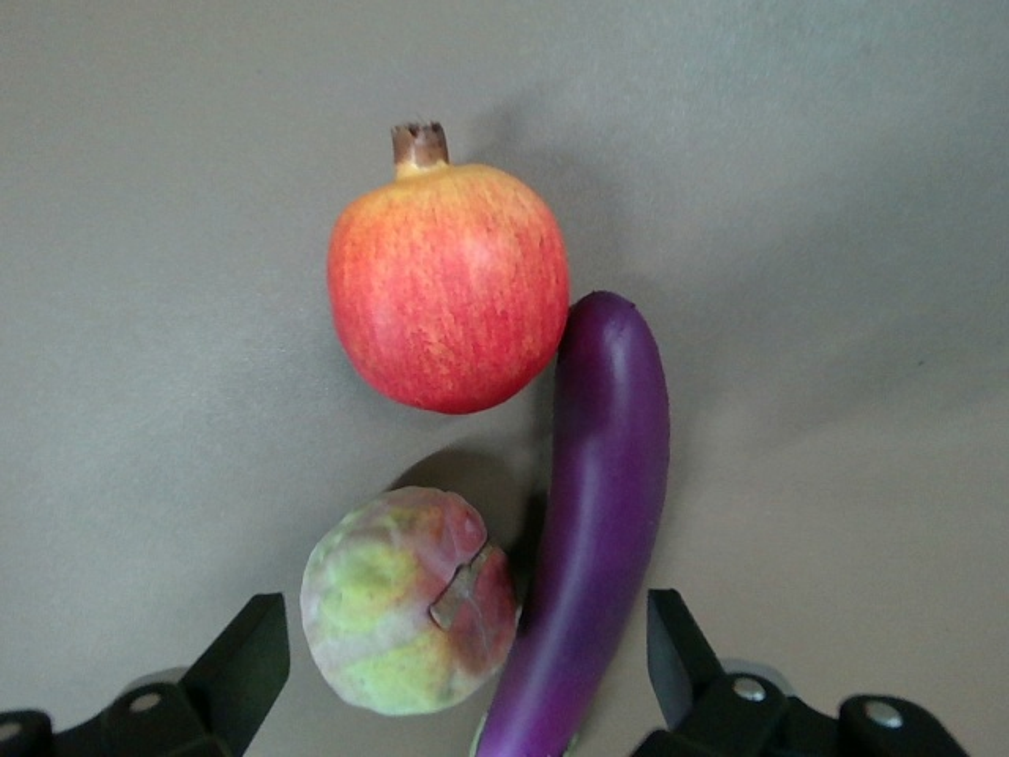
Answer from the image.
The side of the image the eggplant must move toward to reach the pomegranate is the left.
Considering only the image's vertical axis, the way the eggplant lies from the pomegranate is down.
